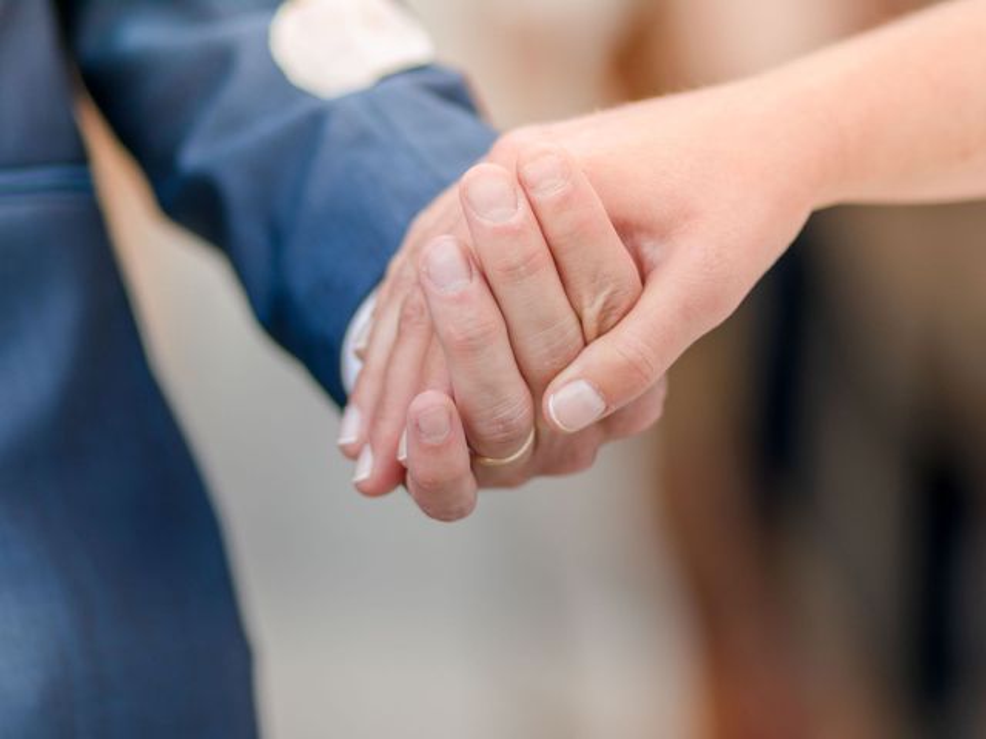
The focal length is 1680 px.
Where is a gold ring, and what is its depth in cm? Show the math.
Location: (512, 456)
Edge pixels: (479, 465), (536, 438)
Span in pixels = sqrt((536 - 479)**2 + (465 - 438)**2) = 63 px
Actual span ~ 1.9 cm
Distance from the camera = focal length * actual span / span in pixels = 1680 * 1.9 / 63 = 50.7 cm
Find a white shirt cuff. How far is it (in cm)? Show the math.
Location: (356, 341)
Edge pixels: (345, 393), (375, 290)
Span in pixels = sqrt((375 - 345)**2 + (393 - 290)**2) = 107 px
Actual span ~ 3.5 cm
Distance from the camera = focal length * actual span / span in pixels = 1680 * 3.5 / 107 = 55.0 cm
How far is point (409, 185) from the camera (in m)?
0.551
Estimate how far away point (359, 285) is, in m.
0.550
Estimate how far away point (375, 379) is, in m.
0.522
